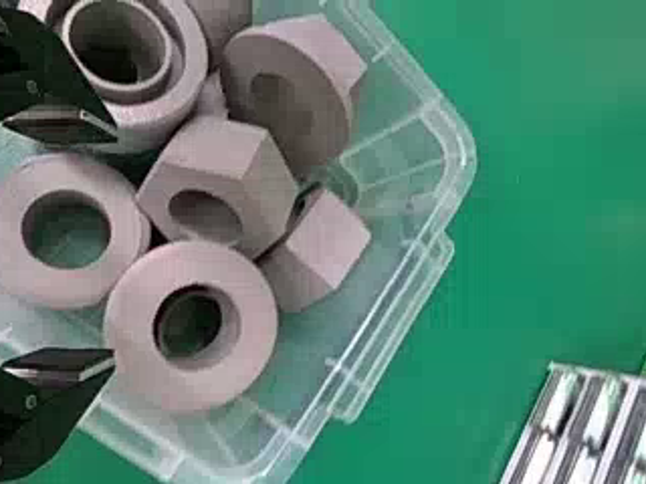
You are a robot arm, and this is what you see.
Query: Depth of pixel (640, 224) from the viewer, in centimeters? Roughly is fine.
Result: About 62 centimeters from the camera.
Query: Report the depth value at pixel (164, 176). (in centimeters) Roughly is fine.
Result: Around 26 centimeters.
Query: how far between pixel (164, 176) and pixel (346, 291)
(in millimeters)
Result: Just about 138 millimeters.
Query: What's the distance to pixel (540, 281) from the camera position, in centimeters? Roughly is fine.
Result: Around 52 centimeters.
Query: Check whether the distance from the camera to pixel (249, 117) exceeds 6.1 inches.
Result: Yes.
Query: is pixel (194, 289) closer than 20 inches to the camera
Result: Yes.
